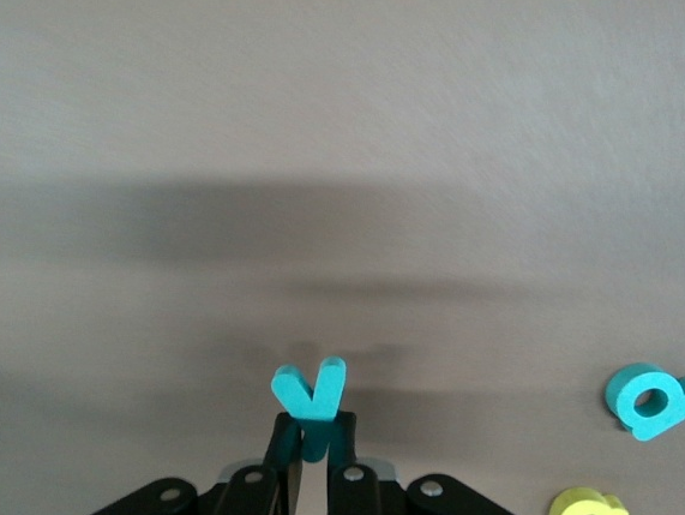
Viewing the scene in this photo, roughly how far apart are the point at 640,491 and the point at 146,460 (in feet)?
0.647

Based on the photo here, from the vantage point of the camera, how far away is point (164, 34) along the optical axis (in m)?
0.158

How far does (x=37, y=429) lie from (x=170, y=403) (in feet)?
0.192

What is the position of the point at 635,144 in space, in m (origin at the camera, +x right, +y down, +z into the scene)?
(0.099, -0.038, 0.156)

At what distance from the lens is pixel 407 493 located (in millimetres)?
110

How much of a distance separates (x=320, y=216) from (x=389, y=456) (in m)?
0.098

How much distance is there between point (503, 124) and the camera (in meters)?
0.157

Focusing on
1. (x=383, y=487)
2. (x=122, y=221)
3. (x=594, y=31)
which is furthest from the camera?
(x=122, y=221)

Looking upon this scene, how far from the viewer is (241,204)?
167 millimetres

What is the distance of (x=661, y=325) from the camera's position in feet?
0.547

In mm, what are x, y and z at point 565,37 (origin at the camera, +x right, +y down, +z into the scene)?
(73, -72, 151)

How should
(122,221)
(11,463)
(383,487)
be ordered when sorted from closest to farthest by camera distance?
(383,487), (122,221), (11,463)

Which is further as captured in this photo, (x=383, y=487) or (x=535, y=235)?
(x=535, y=235)

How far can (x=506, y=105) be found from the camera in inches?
6.14

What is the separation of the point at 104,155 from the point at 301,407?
0.113 m

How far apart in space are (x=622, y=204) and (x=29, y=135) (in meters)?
0.211

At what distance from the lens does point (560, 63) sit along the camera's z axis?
0.153 metres

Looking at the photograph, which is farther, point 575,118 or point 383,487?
point 575,118

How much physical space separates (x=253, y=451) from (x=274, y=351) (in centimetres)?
4.4

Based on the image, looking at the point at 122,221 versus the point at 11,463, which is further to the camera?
the point at 11,463

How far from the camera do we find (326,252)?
0.554ft

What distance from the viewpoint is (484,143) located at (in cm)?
15.9

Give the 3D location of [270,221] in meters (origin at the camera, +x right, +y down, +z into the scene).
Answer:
(-0.026, -0.013, 0.168)
